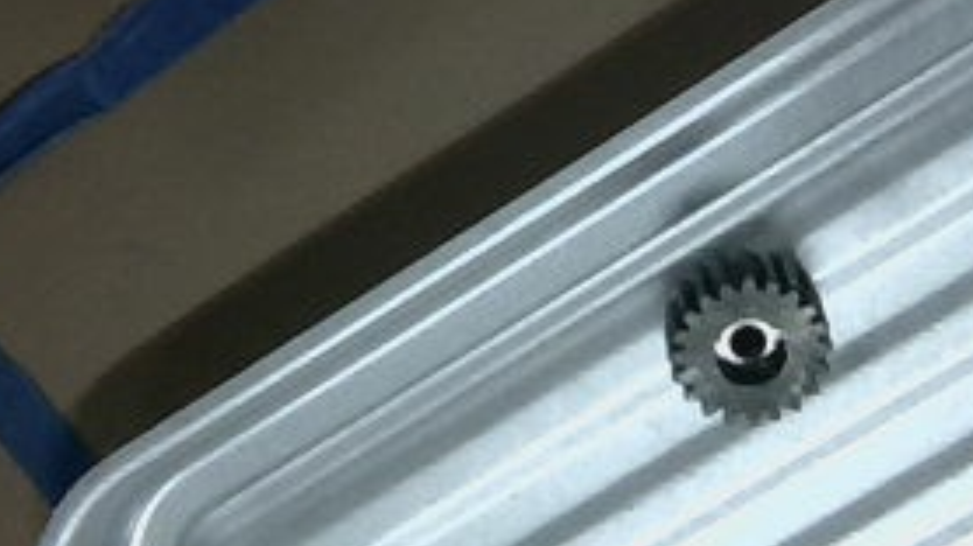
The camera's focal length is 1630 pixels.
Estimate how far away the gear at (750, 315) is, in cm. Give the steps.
True size: about 2.2 cm
Endpoints: (750, 253), (750, 421)
Size in pixels = 421 - 253 = 168 px
Depth = focal length * true size / size in pixels = 1630 * 2.2 / 168 = 21.3 cm
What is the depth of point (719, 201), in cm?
22.2
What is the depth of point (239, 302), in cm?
23.1
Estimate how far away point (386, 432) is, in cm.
23.0
